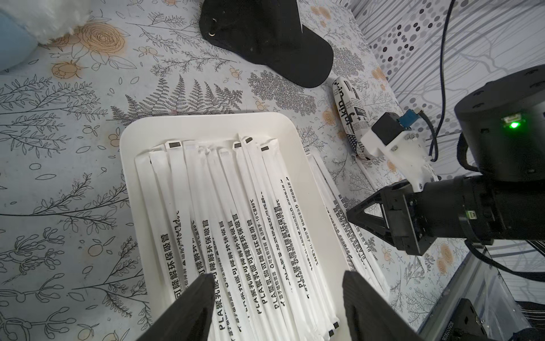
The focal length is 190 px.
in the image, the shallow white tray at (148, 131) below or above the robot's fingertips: above
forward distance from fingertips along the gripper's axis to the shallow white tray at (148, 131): 11 centimetres
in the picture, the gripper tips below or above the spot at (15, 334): above
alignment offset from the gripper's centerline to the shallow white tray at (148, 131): left 12 centimetres and up 4 centimetres
